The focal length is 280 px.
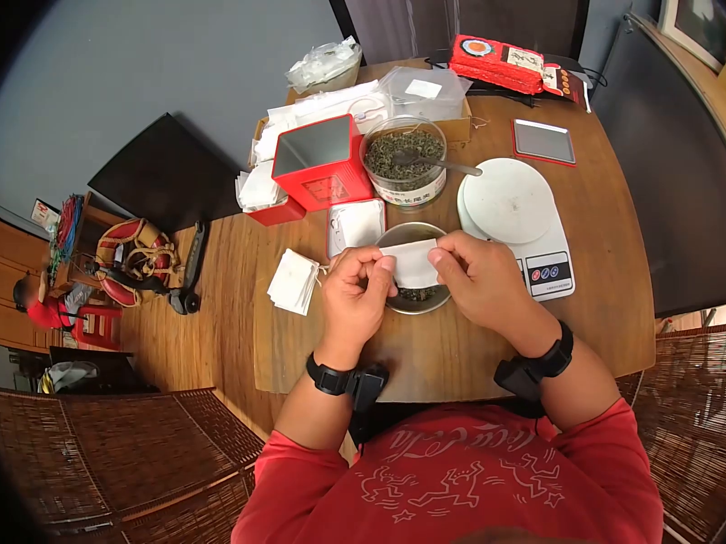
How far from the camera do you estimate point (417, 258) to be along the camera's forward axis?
30.9 centimetres

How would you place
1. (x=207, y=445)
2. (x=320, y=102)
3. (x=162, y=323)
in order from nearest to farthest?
(x=320, y=102)
(x=207, y=445)
(x=162, y=323)

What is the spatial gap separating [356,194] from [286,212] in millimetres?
131

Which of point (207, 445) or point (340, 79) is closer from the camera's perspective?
point (340, 79)

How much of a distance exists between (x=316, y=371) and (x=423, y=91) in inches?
16.90

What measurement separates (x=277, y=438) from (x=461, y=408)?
12.90 inches

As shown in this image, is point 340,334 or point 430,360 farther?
point 430,360

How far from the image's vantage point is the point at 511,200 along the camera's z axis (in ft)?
1.126

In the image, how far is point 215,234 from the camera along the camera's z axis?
1.481 meters

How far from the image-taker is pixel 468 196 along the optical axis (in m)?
0.362

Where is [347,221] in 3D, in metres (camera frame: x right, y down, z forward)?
(-0.025, -0.080, 0.437)

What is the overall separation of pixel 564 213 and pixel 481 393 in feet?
0.989

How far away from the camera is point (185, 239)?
1585 mm

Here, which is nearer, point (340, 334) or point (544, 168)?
point (340, 334)

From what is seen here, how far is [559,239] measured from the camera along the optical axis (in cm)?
32.2

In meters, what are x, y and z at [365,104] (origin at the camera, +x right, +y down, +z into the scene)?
(-0.001, -0.274, 0.399)

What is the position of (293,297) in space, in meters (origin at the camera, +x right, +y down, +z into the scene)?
(-0.106, 0.038, 0.414)

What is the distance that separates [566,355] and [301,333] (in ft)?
1.208

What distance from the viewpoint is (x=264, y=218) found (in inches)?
19.06

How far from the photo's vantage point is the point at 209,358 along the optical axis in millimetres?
1311

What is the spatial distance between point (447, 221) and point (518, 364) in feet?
0.760

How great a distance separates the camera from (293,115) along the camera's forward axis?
17.63 inches

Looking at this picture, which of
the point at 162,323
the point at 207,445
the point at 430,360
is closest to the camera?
the point at 430,360
